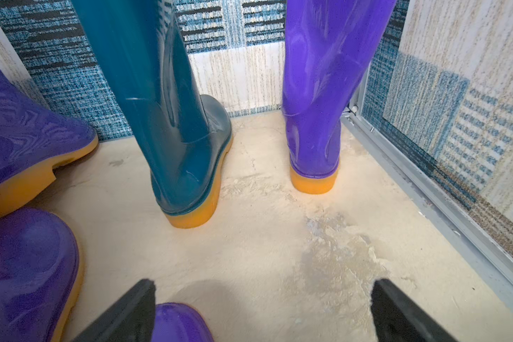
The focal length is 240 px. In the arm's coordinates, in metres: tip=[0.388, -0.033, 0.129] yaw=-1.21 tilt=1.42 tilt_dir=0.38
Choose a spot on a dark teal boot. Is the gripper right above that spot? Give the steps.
Dark teal boot: pixel (163, 98)
Going straight down, the gripper lands: below the picture
Gap right in the picture ≈ -0.077 m
Gap up in the picture ≈ 0.127 m
Picture right, in the arm's axes = (cos(yaw), sin(yaw)) = (cos(-1.21), sin(-1.21)) = (0.353, -0.936)
Picture up, in the arm's axes = (-sin(yaw), cos(yaw)) = (0.936, 0.353)
Move = gap right × picture right + gap up × picture up = -0.077 × (0.353, -0.936) + 0.127 × (0.936, 0.353) = (0.092, 0.117) m
Goal = tip + move = (0.388, -0.033) + (0.092, 0.117) = (0.480, 0.084) m
Length of the move = √(0.092² + 0.117²) = 0.149 m
Lined up (within 0.02 m)? 0.149 ≥ 0.02, so no
